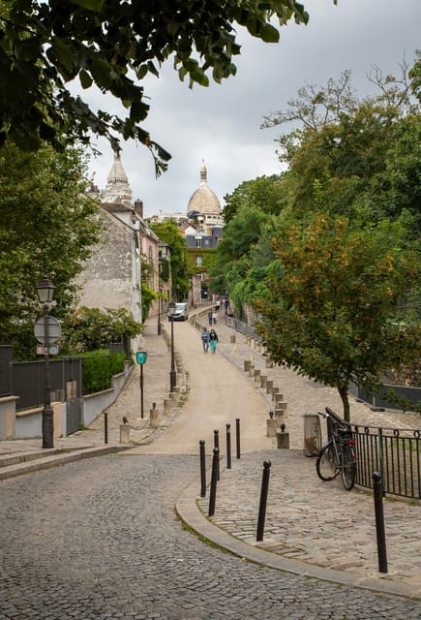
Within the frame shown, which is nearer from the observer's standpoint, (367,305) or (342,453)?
(342,453)

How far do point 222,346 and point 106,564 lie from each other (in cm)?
4631

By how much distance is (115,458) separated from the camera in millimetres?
16688

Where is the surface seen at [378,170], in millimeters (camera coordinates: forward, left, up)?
(38469, -9311, 7679)

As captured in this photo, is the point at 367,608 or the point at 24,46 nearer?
the point at 24,46

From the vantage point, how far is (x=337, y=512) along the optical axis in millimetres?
8883

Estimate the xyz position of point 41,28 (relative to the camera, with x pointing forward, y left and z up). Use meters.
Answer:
(4.20, 1.02, 1.70)

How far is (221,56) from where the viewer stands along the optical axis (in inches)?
214

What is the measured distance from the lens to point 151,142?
586cm

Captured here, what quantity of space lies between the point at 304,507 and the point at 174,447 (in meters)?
11.1

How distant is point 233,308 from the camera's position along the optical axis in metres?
76.6

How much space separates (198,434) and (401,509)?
14.3 meters

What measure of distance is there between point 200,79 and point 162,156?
0.73 metres

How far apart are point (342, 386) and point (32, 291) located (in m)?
13.3

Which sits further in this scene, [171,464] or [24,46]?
[171,464]

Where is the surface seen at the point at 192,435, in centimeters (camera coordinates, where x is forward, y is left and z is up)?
(2278, 60, -410)

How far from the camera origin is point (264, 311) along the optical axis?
16.7 m

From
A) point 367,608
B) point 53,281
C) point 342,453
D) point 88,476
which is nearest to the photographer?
point 367,608

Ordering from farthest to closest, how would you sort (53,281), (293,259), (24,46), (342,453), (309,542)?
1. (53,281)
2. (293,259)
3. (342,453)
4. (309,542)
5. (24,46)

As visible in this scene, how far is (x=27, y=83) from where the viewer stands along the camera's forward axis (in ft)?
13.2

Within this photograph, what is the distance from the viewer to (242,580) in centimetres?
616

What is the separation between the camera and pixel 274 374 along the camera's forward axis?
39.1 meters

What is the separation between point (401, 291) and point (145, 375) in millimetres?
24674
